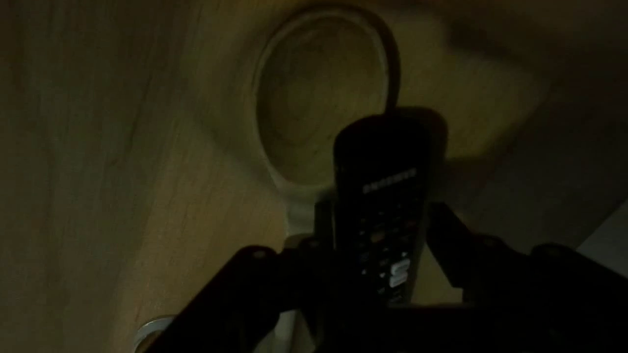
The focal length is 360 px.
pixel of the pale wooden spoon: (x=321, y=98)
the black remote range from camera (centimetres): 16.3
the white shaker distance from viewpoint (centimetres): Not visible
